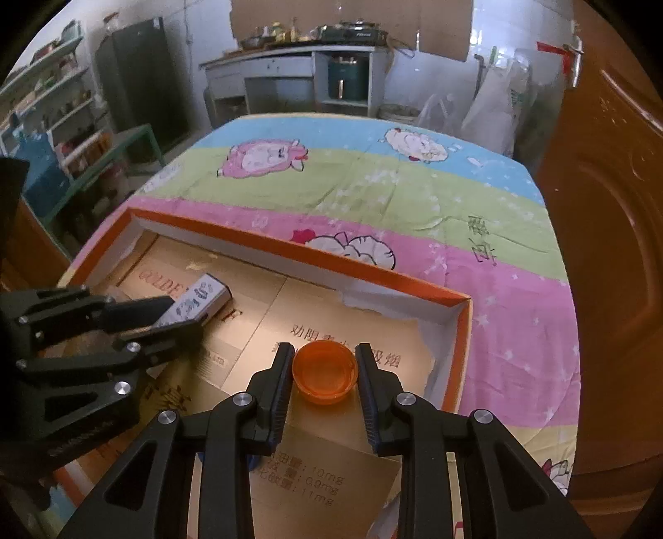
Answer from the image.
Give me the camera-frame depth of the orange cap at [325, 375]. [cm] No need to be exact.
approx. 11 centimeters
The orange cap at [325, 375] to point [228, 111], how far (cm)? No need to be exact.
approx. 206 centimeters
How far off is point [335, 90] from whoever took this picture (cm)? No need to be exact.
approx. 119 centimeters
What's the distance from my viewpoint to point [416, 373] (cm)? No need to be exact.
approx. 12 centimeters
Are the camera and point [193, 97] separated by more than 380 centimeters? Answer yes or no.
no
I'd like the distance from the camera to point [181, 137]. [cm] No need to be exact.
approx. 205 centimeters
